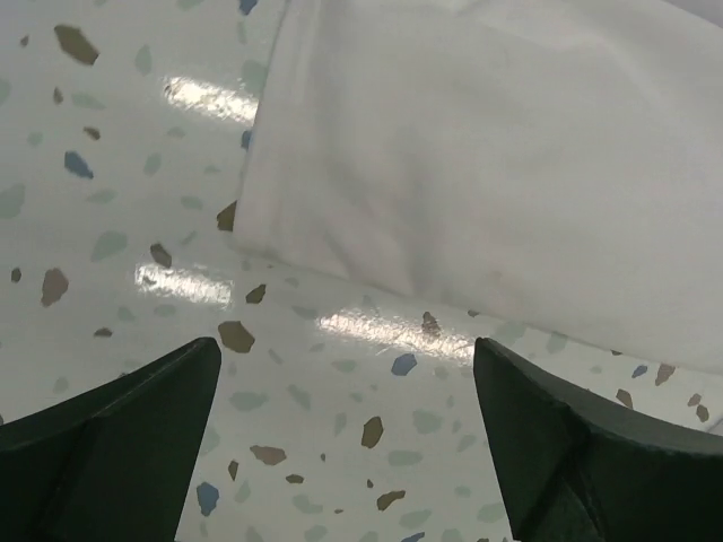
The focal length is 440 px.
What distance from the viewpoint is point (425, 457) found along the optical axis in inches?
10.58

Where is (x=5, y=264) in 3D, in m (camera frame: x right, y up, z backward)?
(-0.181, 0.005, -0.217)

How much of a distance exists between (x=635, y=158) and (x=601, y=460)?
9.54 inches

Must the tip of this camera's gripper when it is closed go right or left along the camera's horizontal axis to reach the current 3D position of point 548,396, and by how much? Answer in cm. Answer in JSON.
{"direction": "right", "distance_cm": 4.6}

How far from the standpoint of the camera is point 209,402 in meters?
0.139

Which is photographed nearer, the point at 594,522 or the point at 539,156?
the point at 594,522

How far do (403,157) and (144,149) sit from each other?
13.2 cm

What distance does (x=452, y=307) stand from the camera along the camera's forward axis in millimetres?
255

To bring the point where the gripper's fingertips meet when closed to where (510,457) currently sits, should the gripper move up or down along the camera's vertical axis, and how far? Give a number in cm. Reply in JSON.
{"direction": "down", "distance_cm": 2.3}

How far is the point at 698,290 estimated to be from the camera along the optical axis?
0.278m

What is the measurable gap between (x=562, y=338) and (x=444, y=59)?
0.176 m

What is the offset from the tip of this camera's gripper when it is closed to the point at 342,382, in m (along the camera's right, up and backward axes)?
(-0.007, -0.037, -0.105)

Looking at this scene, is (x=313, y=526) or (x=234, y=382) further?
(x=313, y=526)

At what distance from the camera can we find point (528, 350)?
10.52 inches

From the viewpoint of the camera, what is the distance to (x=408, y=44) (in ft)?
0.746

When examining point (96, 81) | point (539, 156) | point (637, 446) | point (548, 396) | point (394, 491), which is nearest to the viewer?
point (637, 446)

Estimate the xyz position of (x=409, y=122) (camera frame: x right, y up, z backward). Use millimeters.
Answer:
(22, 81, -234)

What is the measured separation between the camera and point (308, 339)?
0.807ft

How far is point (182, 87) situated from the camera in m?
0.215

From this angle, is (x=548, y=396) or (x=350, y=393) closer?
(x=548, y=396)

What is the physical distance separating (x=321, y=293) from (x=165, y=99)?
124 millimetres

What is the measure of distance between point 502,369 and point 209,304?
0.168 m

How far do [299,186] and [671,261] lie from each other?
23.2 cm

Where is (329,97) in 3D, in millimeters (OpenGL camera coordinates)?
(-20, 91, -226)

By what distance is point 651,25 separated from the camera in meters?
0.244

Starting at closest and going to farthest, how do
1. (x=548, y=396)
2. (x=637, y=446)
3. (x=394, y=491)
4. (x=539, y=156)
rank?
(x=637, y=446) → (x=548, y=396) → (x=539, y=156) → (x=394, y=491)

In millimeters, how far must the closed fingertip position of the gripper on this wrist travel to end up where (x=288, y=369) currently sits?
109
